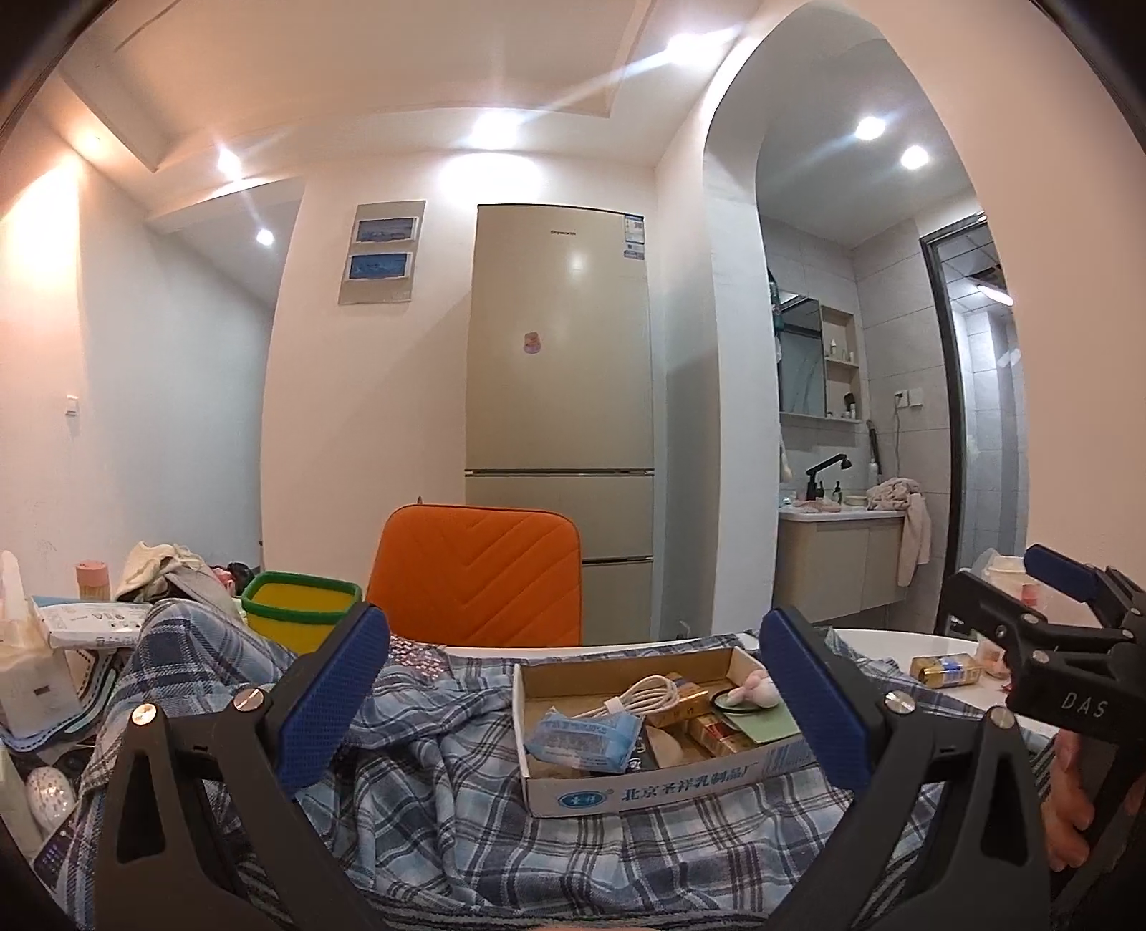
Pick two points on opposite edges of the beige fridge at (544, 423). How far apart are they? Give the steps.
Actual span ≈ 51.7 cm
Edges: (466, 423), (651, 425)
Span in the image = sqrt((651 - 466)^2 + (425 - 423)^2) = 185 px
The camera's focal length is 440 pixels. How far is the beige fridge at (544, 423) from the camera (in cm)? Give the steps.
Depth = focal length * actual span / span in the image = 440 * 51.7 / 185 = 123.0 cm
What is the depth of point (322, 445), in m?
1.55
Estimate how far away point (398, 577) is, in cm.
66.7
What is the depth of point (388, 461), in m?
1.59
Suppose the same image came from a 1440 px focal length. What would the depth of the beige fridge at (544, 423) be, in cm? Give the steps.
Depth = focal length * actual span / span in the image = 1440 * 51.7 / 185 = 402.4 cm
